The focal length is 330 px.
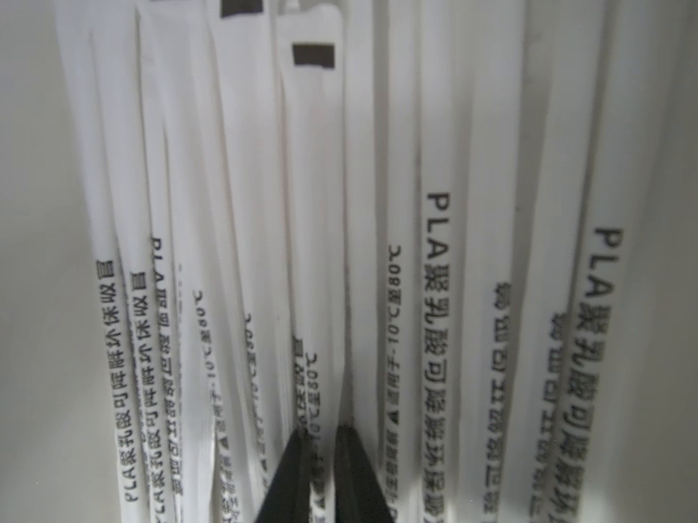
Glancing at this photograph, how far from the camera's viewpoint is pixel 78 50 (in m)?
0.090

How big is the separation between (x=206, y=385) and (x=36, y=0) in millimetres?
116

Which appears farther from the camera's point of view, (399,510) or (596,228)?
(399,510)

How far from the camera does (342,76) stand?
0.077 meters

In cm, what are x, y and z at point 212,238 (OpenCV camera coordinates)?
(-3.8, -0.6, 8.8)

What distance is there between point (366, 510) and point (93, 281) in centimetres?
11.4

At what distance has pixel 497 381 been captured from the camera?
8.5 centimetres

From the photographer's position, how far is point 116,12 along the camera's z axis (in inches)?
3.38

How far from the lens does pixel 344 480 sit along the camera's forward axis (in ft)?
0.241

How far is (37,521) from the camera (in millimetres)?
104

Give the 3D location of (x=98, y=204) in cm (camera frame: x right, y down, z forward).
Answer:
(-8.1, -1.7, 9.9)

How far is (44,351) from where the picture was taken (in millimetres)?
102

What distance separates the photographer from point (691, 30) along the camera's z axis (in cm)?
6.7

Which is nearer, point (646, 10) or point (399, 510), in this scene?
point (646, 10)

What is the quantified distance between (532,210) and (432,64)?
38 millimetres

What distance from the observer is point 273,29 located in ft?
0.247

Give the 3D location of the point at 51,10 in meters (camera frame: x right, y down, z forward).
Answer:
(-0.088, -0.069, 0.089)

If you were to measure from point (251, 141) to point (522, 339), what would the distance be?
0.080m

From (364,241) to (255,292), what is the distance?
0.032 m

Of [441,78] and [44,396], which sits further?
[44,396]
